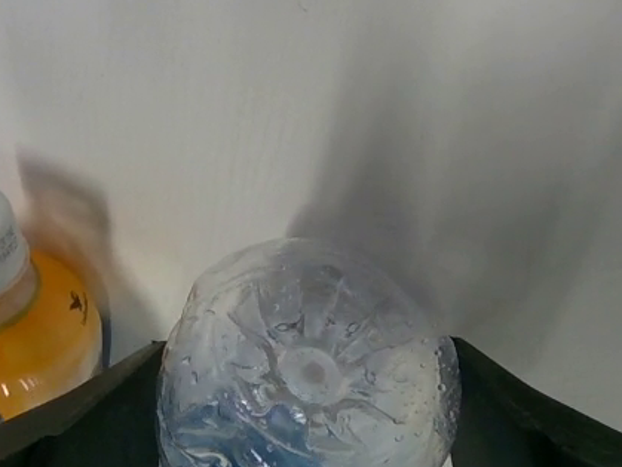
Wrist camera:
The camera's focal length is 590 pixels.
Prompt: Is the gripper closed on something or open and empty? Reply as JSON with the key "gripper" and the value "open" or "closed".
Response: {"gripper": "closed"}

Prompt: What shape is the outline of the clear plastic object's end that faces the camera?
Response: It is round.

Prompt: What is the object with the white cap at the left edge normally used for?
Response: Holding liquid

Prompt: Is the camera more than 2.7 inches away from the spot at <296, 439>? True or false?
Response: True.

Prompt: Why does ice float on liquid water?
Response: Ice floats because it is less dense than liquid water.

